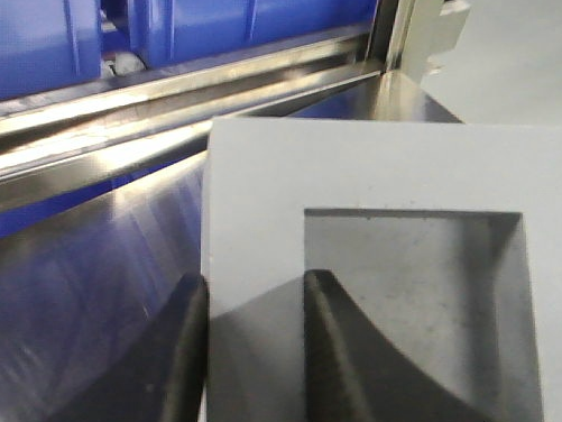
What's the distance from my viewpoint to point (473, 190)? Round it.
5 inches

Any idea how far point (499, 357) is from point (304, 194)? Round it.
2 inches

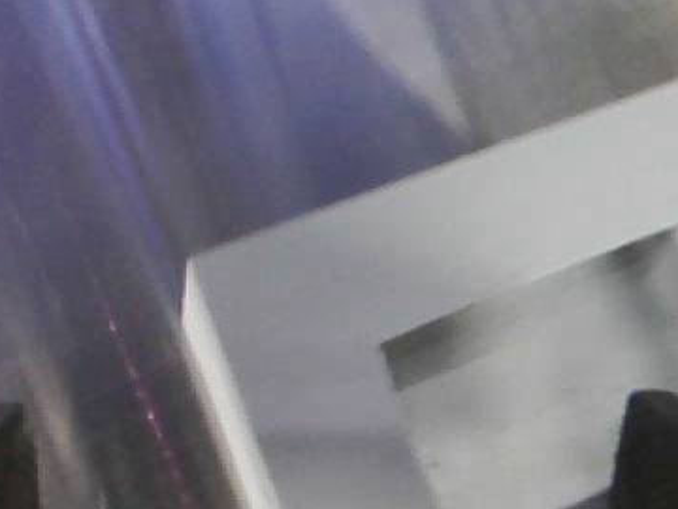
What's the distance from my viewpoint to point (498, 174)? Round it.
6 inches

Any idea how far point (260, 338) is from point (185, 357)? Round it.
3 inches

